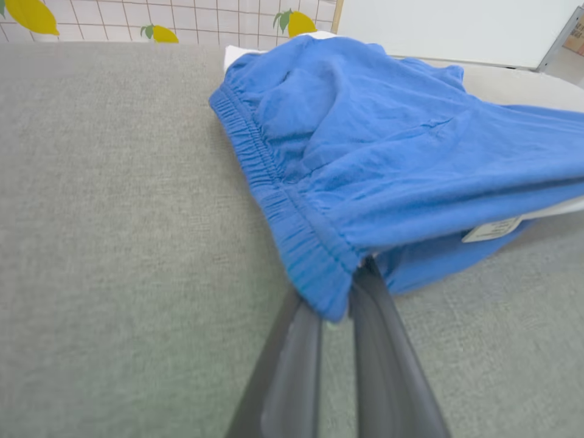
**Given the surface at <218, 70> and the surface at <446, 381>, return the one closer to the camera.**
It's the surface at <446, 381>.

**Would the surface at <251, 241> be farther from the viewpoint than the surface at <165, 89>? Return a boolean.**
False

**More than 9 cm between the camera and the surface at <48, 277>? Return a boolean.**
True

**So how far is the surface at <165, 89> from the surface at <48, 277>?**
That's roughly 15.5 cm.

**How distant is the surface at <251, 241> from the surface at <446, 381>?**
Somewhere around 11.3 cm.

